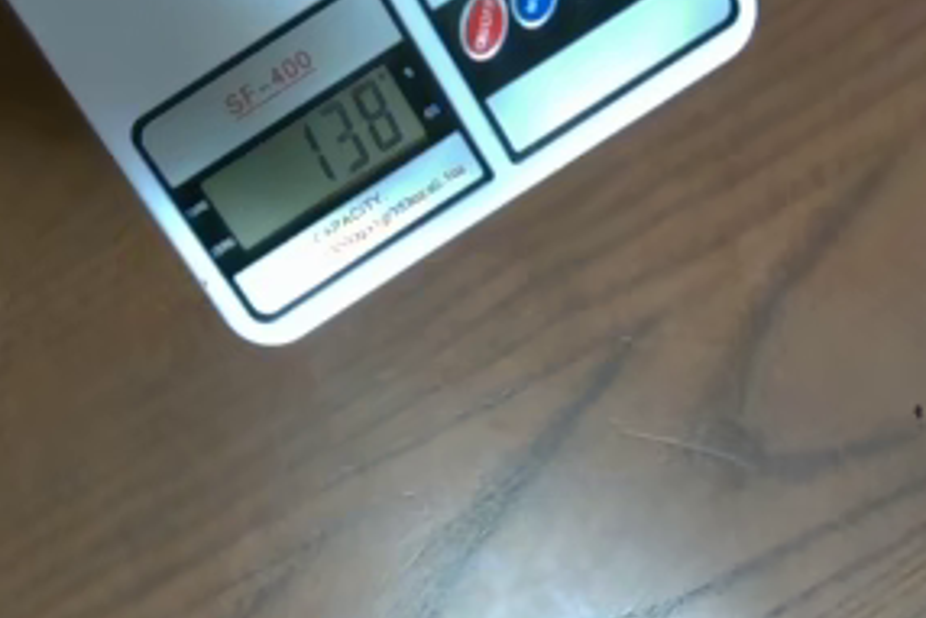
**Question:** What is the real-world size of the display at its longest? [centimeters] Tell me briefly.
**Answer:** About 5.1cm.

**Question:** What distance separates the scale from the camera? [centimeters] Tell me briefly.
**Answer:** Around 24.5cm.

**Question:** What is the true 3D distance from the display at (328, 150) to the scale at (348, 72)? [centimeters] Tell me briefly.
**Answer:** Looks like 1.8cm.

**Question:** How wide does the display measure? [centimeters] Tell me briefly.
**Answer:** I'd put it at 2.0cm.

